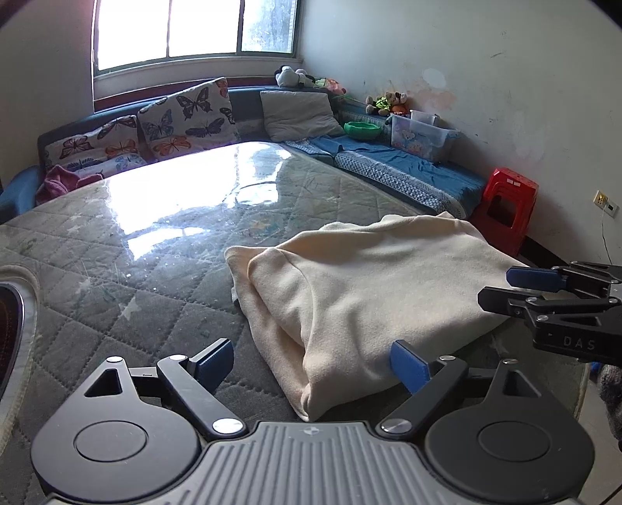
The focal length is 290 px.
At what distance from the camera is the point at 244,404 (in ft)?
0.502

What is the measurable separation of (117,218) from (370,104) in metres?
2.247

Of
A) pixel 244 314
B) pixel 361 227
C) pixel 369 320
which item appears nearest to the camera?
pixel 369 320

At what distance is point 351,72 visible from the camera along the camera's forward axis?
2.161 meters

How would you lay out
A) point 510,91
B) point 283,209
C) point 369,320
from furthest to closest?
point 510,91 > point 283,209 > point 369,320

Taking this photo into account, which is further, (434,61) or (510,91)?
(434,61)

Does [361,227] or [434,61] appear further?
[434,61]

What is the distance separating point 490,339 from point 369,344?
0.129 meters

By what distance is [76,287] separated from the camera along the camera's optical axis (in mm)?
209

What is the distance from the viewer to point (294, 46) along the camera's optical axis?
245.1cm

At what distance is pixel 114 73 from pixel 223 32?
112.4 centimetres

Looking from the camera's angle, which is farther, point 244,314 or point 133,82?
point 133,82

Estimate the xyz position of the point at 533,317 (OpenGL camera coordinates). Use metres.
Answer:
(0.137, -0.027, -0.139)

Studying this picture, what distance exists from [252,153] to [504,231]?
150.0 centimetres

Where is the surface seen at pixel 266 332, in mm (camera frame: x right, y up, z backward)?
(-30, -38, -183)

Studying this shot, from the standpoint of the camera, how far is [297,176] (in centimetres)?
44.4

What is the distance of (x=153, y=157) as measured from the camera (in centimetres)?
144.7

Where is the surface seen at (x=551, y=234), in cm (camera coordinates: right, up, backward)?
(156.8, 25.4, -140.2)

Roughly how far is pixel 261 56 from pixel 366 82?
3.821 feet

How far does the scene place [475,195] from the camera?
4.615ft

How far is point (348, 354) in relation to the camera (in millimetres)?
146

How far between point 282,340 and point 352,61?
9.087 feet

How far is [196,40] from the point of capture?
6.162 feet
